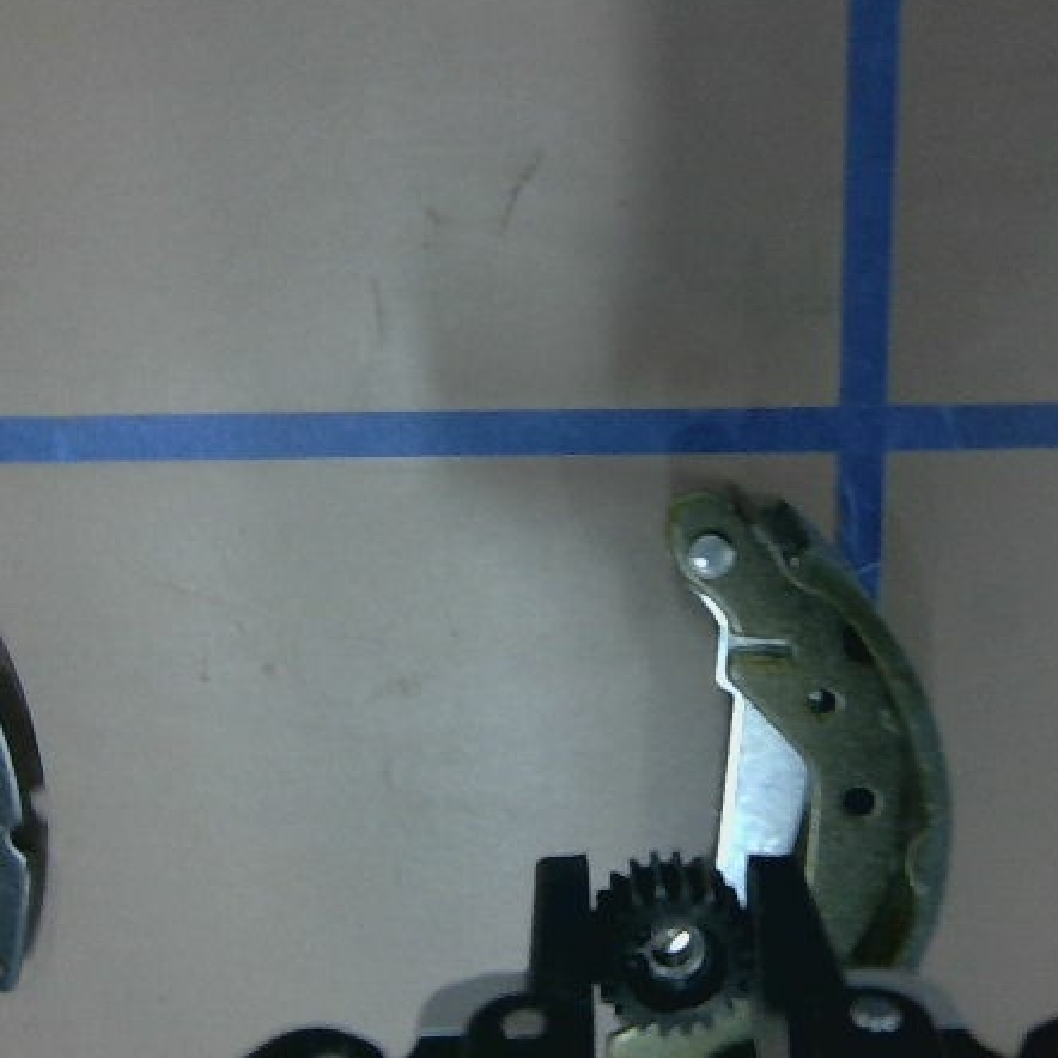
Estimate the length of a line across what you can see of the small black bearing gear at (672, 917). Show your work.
Actual size ≈ 2.2 cm
Endpoints: (670, 857), (677, 1027)
Apparent size = √((677 - 670)² + (1027 - 857)²) = 170 px
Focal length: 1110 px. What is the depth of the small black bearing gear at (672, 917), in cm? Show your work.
Distance from the camera = focal length · actual size / apparent size = 1110 · 2.2 / 170 = 14.4 cm
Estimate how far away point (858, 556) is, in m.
0.244
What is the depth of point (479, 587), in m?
0.246
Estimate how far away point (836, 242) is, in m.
0.223
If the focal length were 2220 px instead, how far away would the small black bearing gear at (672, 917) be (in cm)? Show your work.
Distance from the camera = focal length · actual size / apparent size = 2220 · 2.2 / 170 = 28.7 cm
